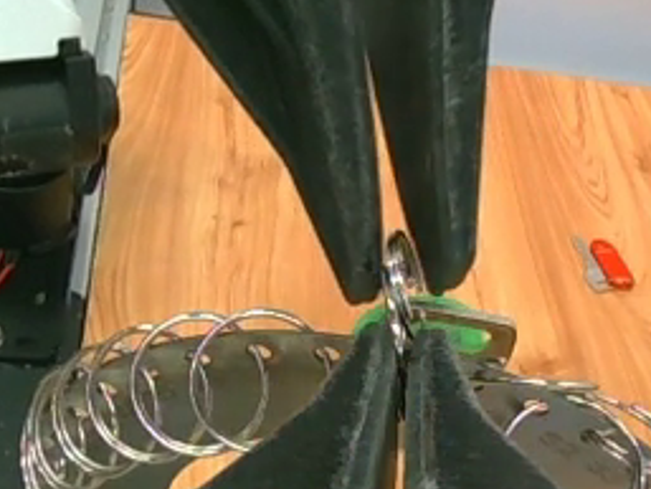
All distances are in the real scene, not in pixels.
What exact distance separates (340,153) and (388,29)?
24mm

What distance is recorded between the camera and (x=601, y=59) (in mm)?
925

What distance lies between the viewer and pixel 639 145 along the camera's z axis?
0.818 m

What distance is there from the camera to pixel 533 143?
0.793 meters

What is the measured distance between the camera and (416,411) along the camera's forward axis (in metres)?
0.108

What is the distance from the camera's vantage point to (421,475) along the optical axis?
8.9 cm

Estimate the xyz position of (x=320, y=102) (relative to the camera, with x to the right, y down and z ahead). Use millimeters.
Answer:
(0, -20, 141)

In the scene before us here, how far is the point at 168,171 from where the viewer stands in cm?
69.5

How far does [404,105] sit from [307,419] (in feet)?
0.204

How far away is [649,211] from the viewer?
76.4 cm

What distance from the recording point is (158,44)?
78.4cm

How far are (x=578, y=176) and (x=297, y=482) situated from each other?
72.3 cm

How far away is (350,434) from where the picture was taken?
3.97 inches

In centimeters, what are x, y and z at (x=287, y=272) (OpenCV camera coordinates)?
(-2.3, 1.8, 65.1)

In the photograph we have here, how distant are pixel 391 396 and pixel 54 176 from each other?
1.582 feet

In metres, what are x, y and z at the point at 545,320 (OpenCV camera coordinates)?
(0.151, 0.052, 0.665)
